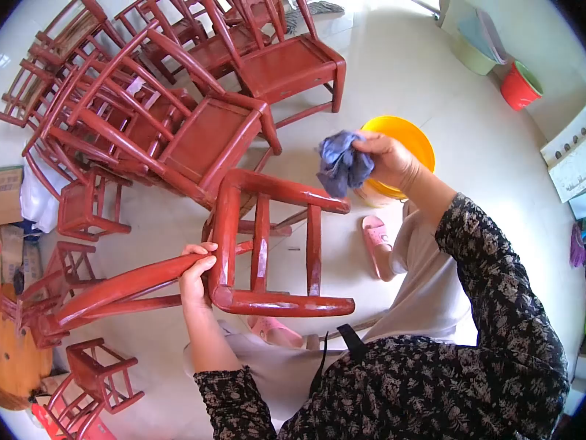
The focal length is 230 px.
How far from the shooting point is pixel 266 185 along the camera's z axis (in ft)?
1.493

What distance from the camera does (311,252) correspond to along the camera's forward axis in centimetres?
47.1

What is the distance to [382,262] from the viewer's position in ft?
2.309

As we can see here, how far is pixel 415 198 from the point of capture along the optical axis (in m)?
0.328

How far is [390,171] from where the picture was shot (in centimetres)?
32.7

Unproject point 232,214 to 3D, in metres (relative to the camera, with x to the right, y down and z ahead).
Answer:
(-0.110, -0.010, 0.401)

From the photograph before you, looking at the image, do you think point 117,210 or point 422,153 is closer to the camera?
point 422,153

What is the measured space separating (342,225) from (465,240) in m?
0.587

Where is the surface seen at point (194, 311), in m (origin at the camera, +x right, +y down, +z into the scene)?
(-0.167, 0.157, 0.337)

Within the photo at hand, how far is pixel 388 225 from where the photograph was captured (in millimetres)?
800

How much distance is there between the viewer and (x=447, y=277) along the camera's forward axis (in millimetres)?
342

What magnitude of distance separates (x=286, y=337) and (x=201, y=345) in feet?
1.573

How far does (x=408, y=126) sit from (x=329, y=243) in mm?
502

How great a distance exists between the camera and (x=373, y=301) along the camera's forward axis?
77.3cm

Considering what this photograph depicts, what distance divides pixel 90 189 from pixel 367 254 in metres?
1.171

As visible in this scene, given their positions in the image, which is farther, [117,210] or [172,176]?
[117,210]

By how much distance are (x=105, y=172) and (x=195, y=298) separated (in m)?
0.954

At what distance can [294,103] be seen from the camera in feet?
3.172

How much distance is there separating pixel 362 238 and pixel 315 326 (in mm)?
375

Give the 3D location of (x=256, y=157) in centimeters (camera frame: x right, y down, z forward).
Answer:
(-17.2, -29.8, 103.5)
